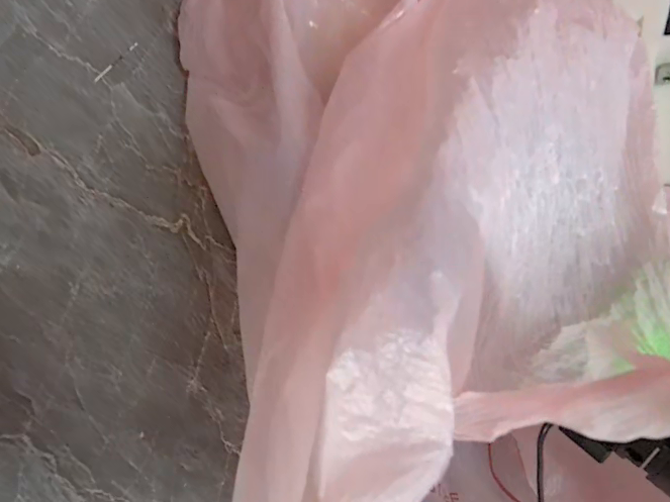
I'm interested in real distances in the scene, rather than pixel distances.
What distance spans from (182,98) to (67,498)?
5.40 inches

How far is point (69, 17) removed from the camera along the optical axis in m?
0.22

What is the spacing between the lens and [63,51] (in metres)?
0.22

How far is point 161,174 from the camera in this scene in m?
0.24

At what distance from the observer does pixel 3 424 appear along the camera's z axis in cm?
17.5

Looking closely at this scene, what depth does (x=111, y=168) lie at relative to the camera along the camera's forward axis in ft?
0.73

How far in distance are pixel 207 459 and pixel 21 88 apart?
12.4 cm

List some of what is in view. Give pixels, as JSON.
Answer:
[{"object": "crinkly pale-pink plastic bag", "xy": [419, 221]}]

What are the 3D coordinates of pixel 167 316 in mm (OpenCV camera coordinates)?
(-57, 22, 225)

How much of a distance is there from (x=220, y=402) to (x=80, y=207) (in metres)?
0.08

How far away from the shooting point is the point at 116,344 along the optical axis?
0.683ft

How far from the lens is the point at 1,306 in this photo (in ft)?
0.60

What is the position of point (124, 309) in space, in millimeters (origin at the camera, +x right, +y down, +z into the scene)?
(-68, 18, 213)

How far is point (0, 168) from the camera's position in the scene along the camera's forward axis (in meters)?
0.19
